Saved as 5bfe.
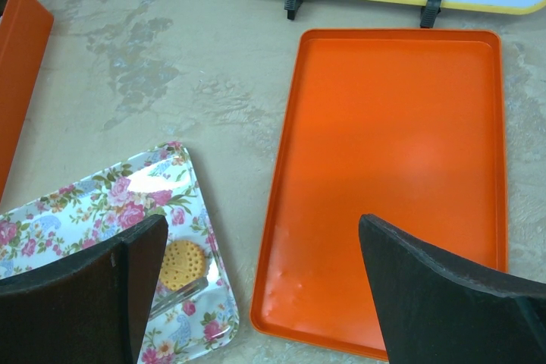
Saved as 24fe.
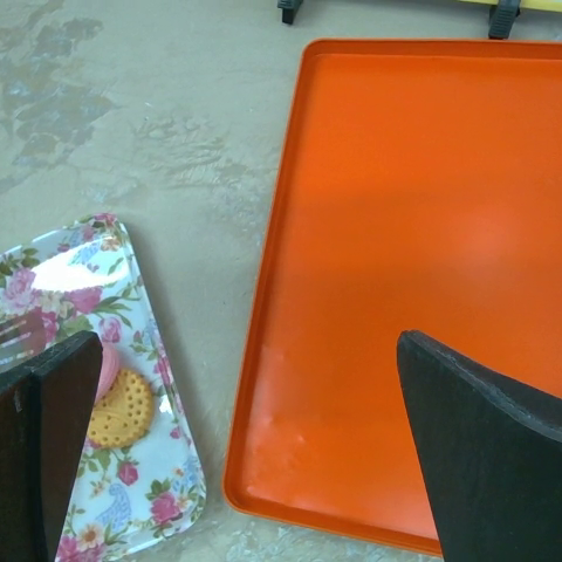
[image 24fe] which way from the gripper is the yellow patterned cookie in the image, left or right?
left
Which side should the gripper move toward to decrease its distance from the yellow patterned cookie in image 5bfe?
left
